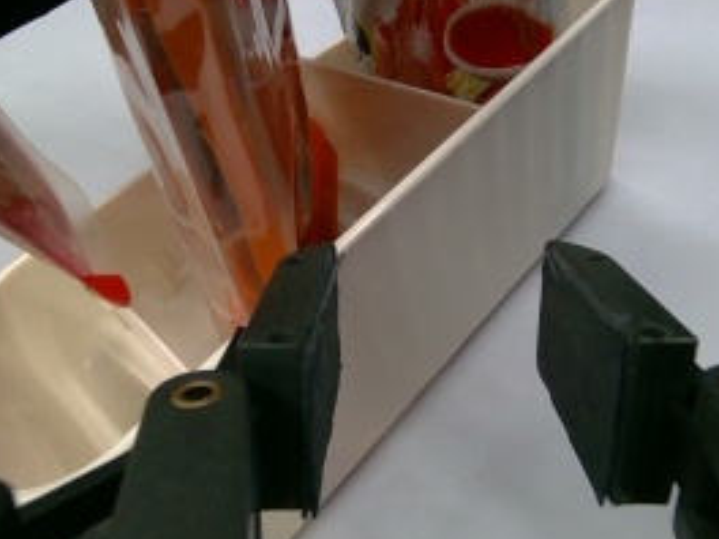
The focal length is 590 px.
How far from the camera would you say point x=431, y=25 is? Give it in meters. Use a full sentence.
From the viewpoint of this photo, point x=431, y=25 is 0.207 m away.

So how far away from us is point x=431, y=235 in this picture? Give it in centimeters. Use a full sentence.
The distance from the camera to point x=431, y=235 is 15.0 cm.

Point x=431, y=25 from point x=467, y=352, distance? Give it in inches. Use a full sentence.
A straight line from point x=431, y=25 to point x=467, y=352 would be 4.6 in long.

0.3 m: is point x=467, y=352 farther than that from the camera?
No.

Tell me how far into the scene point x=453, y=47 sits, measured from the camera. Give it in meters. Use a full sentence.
The depth of point x=453, y=47 is 0.199 m.

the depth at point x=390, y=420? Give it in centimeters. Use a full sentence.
From where the picture was taken, point x=390, y=420 is about 18.3 cm away.

